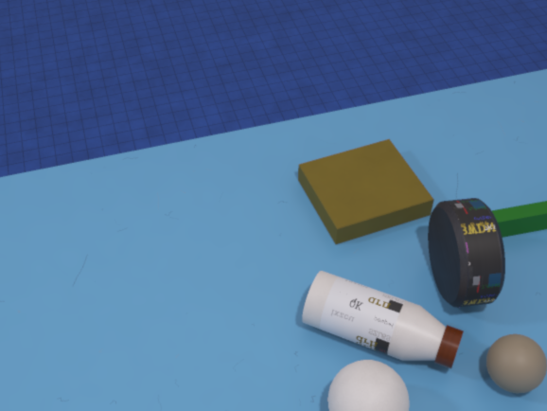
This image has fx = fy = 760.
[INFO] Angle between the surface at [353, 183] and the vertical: 90°
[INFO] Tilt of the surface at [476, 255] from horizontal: 40°
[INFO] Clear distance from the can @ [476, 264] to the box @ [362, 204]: 0.033 meters
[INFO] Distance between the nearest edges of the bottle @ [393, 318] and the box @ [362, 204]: 0.053 meters
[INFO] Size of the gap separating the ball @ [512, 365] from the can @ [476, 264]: 0.029 meters
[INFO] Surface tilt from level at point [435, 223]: 90°
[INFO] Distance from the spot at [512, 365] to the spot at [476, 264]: 0.076 meters
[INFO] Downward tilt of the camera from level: 48°
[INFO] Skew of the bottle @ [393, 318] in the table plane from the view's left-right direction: 24°
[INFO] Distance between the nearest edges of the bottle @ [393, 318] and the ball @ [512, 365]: 0.021 meters
